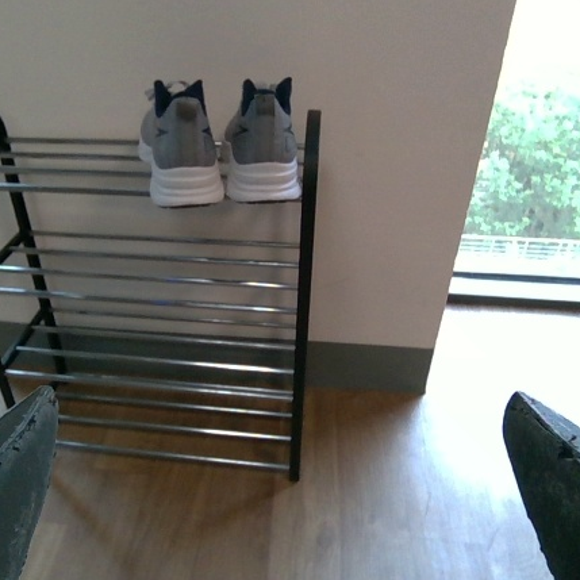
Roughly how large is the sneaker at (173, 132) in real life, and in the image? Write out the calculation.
Physical span ≈ 12.9 cm
Edges: (164, 84), (188, 206)
Apparent span = √((188 − 164)² + (206 − 84)²) = 124 px
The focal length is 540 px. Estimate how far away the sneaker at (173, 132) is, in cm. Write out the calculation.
Distance from the camera = focal length × physical span ÷ apparent span = 540 × 12.9 ÷ 124 = 56.2 cm
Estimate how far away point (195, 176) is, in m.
0.577
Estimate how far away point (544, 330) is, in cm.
119.1
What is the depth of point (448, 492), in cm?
85.1
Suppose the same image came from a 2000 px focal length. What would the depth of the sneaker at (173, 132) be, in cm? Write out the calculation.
Distance from the camera = focal length × physical span ÷ apparent span = 2000 × 12.9 ÷ 124 = 208.1 cm
